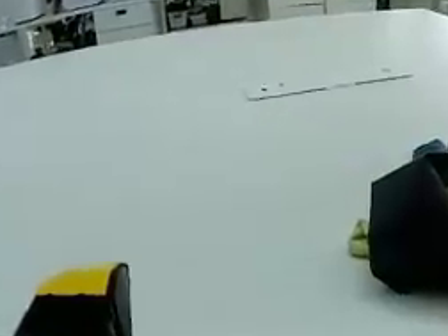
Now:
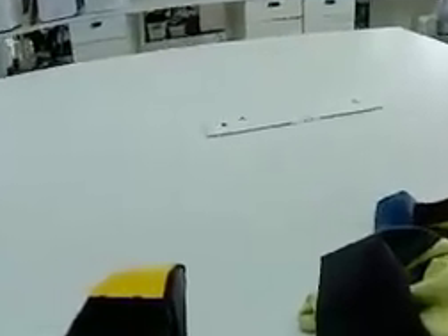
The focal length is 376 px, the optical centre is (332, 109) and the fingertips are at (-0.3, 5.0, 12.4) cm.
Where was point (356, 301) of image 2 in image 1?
[404, 223]
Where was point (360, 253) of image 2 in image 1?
[407, 176]
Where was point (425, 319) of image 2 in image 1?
out of view
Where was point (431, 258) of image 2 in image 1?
out of view
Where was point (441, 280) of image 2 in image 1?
out of view
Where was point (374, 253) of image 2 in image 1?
[420, 175]
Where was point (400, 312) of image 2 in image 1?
[446, 230]
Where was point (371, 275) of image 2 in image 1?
[418, 197]
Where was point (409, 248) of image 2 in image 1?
out of view
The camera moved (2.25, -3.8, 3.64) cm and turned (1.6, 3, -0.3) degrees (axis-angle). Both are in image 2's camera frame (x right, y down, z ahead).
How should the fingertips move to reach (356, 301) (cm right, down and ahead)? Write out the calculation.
Same point in image 1: (404, 223)
Lens distortion: too large to triangulate
Estimated depth ≈ 21.3 cm
Right of the camera ≈ 1.5 cm
Down from the camera ≈ 12.0 cm
From the fingertips = (right, down, depth) − fingertips = (1.5, 12.0, 21.3) − (-0.3, 5.0, 12.4) = (1.8, 7.0, 8.9) cm
Would the fingertips close on that exact spot? no
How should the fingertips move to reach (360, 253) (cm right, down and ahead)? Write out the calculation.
Same point in image 1: (407, 176)
Lens distortion: too large to triangulate
Estimated depth ≈ 23.4 cm
Right of the camera ≈ 1.8 cm
Down from the camera ≈ 9.4 cm
From the fingertips = (right, down, depth) − fingertips = (1.8, 9.4, 23.4) − (-0.3, 5.0, 12.4) = (2.1, 4.4, 11.0) cm
Would the fingertips close on that exact spot? no
